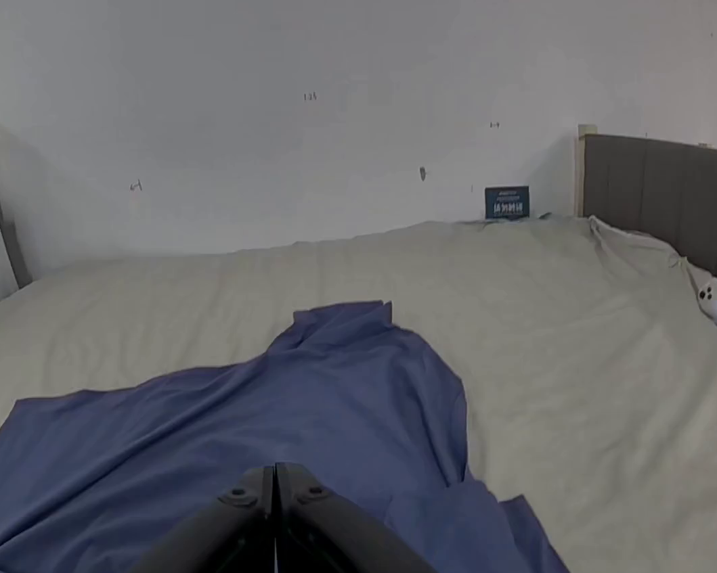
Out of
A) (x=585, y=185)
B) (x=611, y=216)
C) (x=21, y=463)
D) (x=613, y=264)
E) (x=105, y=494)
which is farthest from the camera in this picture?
(x=585, y=185)

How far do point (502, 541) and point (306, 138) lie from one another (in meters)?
1.180

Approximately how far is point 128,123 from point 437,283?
1127 mm

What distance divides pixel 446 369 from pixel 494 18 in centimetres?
123.3

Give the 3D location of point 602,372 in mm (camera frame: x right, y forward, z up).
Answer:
(349, 473, -113)

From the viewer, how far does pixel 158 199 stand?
1.192m

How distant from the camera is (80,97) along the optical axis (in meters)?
1.016

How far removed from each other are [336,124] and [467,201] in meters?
0.512

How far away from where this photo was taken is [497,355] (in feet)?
1.771

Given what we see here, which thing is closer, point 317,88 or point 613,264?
point 613,264

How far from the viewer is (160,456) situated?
357 mm

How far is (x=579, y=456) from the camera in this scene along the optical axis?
352 mm

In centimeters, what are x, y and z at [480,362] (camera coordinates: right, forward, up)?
(17.4, 52.5, -10.5)

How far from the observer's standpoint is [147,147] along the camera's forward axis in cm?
112.3

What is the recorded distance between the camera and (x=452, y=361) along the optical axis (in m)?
0.534

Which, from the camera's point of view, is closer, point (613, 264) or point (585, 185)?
point (613, 264)

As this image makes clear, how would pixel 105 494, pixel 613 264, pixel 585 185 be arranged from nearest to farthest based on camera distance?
pixel 105 494 < pixel 613 264 < pixel 585 185

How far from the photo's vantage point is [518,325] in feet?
2.001

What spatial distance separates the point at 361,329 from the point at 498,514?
0.350m

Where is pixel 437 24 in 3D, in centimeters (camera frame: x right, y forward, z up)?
(29.9, 108.5, 85.5)

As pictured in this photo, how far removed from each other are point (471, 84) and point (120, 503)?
139.6cm

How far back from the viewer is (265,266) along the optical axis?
3.223 ft

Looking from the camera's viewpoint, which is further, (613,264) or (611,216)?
(611,216)
